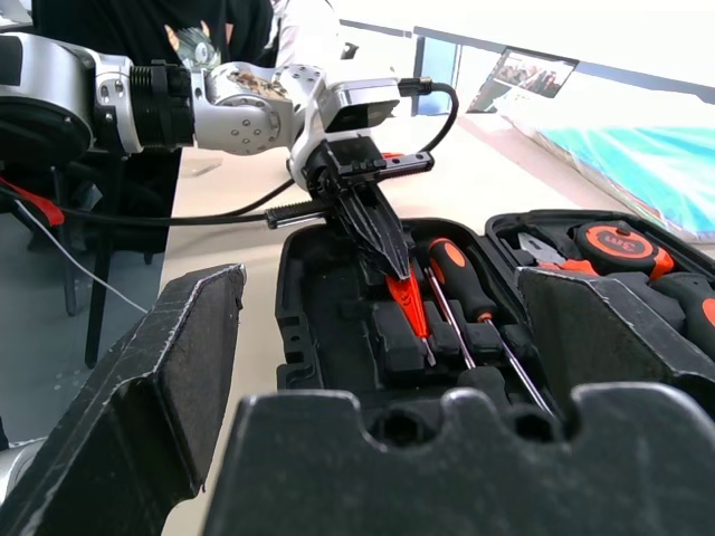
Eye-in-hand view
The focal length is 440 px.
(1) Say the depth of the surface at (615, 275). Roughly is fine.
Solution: 11in
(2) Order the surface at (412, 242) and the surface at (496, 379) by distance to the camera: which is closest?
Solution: the surface at (496, 379)
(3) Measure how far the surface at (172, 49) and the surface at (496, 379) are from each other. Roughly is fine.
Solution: 36in
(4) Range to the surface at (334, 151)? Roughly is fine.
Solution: 11in
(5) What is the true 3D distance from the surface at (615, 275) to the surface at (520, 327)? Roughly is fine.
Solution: 4in
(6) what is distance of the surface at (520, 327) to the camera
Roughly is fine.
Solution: 9in
